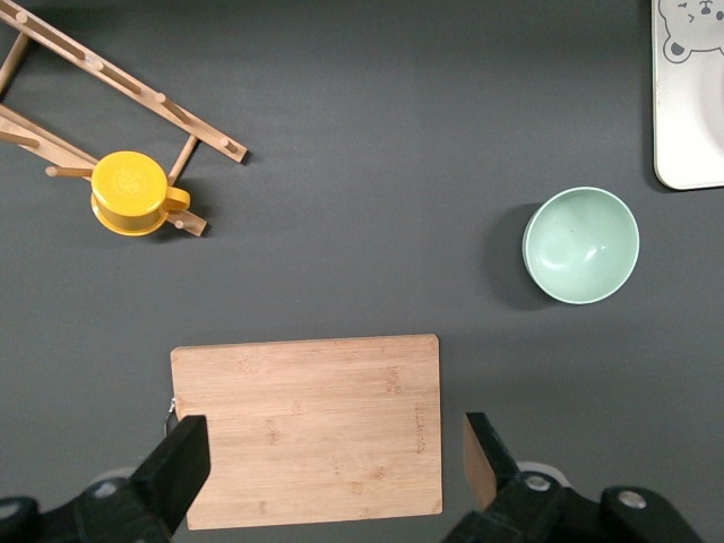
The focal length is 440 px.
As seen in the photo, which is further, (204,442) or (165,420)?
(165,420)

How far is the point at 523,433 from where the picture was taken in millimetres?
578

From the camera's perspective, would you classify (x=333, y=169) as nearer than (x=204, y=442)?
No

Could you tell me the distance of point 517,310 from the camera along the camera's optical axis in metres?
0.561

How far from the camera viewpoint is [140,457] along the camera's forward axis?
1.840 ft

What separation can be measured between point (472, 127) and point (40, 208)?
534 mm

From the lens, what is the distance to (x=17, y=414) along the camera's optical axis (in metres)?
0.549

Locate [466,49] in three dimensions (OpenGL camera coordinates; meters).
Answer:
(0.122, 0.275, -0.527)

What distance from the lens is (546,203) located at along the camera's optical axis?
0.496 metres

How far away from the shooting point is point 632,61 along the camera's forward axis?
0.537m

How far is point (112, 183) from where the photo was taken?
0.419 meters

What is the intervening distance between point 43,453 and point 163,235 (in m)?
0.321

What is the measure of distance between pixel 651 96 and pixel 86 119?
68.9 centimetres

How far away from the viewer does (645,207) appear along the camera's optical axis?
55.5 cm

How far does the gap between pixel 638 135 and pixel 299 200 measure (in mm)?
432

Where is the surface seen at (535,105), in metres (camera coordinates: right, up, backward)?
(0.209, 0.210, -0.537)

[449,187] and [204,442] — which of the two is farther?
[449,187]

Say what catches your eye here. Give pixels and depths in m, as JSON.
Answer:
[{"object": "cutting board", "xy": [309, 428], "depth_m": 0.554}]
